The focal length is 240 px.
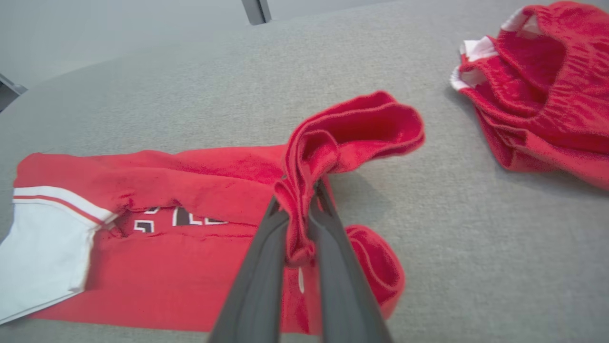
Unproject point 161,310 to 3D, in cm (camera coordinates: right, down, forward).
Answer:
(-9.9, 9.9, 15.8)

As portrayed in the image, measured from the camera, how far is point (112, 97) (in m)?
0.315

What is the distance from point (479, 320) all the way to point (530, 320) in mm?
28

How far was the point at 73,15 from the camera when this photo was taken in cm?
62.7

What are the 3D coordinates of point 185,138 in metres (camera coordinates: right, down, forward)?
(-0.119, -0.030, 0.235)

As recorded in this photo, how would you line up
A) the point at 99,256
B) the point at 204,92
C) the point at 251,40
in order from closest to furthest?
1. the point at 99,256
2. the point at 204,92
3. the point at 251,40

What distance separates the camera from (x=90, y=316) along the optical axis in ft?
0.545

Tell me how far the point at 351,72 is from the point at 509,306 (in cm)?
22.4

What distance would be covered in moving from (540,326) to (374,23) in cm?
33.0

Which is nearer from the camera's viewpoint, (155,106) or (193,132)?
(193,132)

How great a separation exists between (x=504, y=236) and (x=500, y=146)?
64 mm

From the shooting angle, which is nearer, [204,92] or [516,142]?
[516,142]

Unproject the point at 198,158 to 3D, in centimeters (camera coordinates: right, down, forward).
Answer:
(-9.1, -0.9, 20.2)

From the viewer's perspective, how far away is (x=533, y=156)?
13.8 centimetres

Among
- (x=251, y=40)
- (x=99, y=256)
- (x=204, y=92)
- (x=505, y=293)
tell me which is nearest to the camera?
(x=505, y=293)

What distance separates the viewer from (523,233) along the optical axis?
143 mm

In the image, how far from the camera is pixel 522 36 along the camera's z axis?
186 millimetres

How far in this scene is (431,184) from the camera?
16.7 centimetres

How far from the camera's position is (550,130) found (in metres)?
0.135

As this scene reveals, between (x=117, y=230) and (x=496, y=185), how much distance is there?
0.295 metres

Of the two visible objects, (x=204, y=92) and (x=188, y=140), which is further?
(x=204, y=92)

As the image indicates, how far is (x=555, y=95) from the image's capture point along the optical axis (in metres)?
0.130

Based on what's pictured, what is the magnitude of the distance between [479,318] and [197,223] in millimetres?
196
